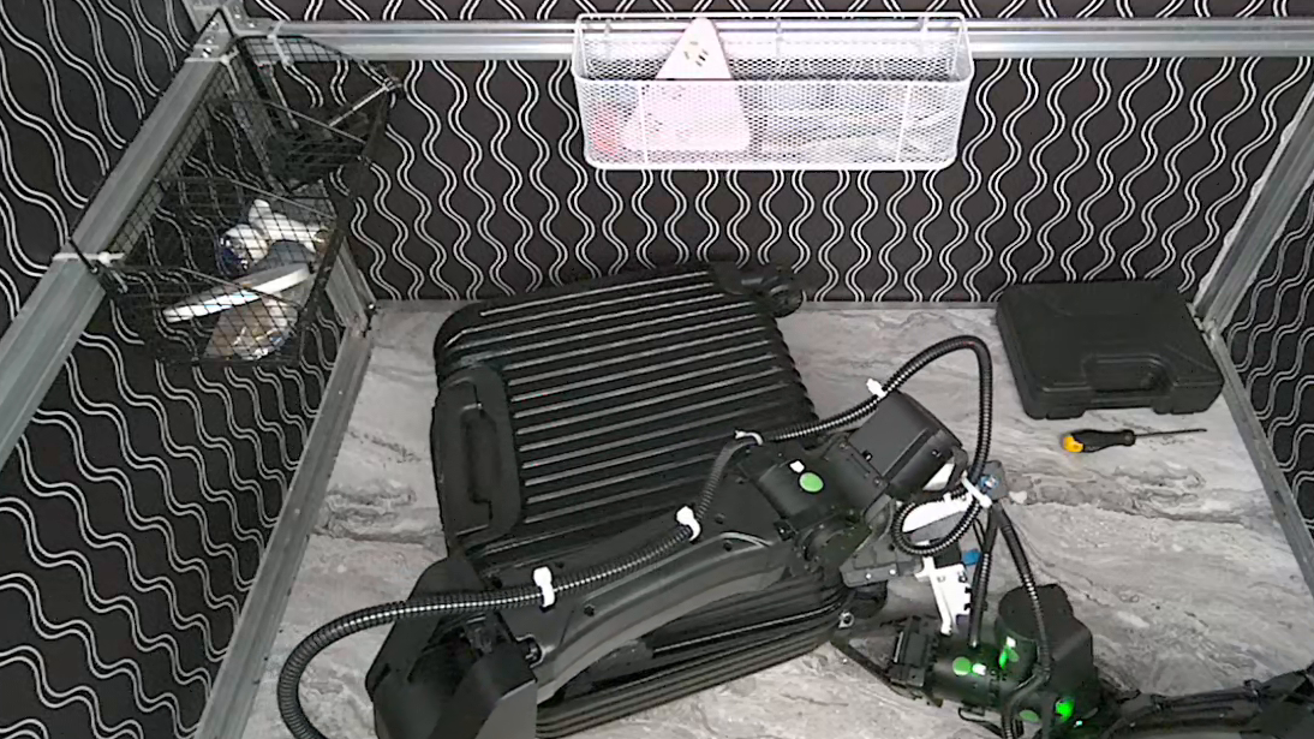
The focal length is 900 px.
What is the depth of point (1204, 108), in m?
1.039
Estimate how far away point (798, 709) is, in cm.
88.4
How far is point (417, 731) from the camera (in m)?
0.483
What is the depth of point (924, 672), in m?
0.752
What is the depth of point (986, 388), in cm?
67.6
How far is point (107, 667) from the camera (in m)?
0.777
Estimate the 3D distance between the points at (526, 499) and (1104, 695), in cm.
51.3
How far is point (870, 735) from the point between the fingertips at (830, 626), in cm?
12.9
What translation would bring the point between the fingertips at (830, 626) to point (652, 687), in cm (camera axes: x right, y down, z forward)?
-16.4, 5.2, -1.6
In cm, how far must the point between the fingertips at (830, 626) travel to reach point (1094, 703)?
23.4
